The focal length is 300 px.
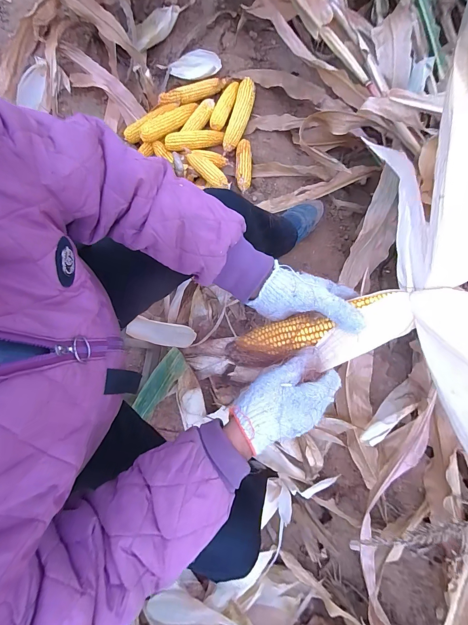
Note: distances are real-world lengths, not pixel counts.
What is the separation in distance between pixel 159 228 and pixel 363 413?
2.083 feet

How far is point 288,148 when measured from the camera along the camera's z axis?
87.0 cm

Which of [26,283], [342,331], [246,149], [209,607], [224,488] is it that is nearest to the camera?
[26,283]

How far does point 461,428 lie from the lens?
0.315 metres

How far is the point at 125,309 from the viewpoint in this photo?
0.516 metres

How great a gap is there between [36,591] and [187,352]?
0.618 metres

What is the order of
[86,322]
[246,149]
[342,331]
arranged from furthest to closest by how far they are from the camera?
[246,149] → [342,331] → [86,322]

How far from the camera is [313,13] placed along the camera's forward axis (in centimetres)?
61.3

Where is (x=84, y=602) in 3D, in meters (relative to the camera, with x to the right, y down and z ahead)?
(-0.117, 0.222, 0.247)

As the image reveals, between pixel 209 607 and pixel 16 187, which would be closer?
pixel 16 187

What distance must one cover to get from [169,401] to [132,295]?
0.433 metres

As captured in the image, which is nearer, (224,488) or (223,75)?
(224,488)

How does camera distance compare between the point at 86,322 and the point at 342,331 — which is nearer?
the point at 86,322

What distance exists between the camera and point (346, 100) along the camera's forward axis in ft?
2.634

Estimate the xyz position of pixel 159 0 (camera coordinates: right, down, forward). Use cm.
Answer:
(-25.5, -107.3, 94.2)

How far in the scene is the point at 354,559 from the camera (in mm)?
888

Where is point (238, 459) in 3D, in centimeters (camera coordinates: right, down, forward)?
(0.3, 14.6, 32.1)

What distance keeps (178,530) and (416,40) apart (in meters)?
1.095

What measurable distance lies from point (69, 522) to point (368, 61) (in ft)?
3.322

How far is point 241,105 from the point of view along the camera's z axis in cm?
85.6

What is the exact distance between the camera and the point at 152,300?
0.524 m

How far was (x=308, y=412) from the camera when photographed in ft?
1.090

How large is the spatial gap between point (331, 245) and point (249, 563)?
704 mm
